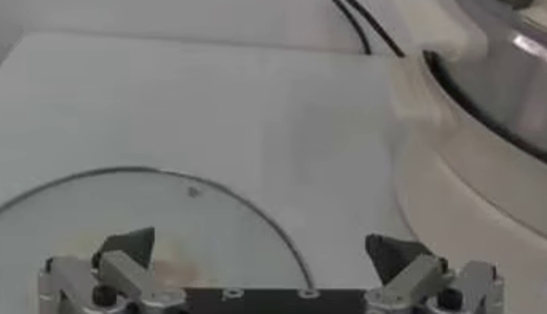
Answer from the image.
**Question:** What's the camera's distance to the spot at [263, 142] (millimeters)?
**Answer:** 544 millimeters.

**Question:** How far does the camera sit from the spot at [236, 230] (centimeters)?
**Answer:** 44.5 centimeters.

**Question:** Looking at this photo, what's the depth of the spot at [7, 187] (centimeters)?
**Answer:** 45.2 centimeters.

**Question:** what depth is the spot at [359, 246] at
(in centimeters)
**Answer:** 45.9 centimeters.

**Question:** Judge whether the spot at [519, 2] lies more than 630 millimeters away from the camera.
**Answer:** No.

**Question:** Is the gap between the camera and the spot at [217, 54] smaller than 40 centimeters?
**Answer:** No.

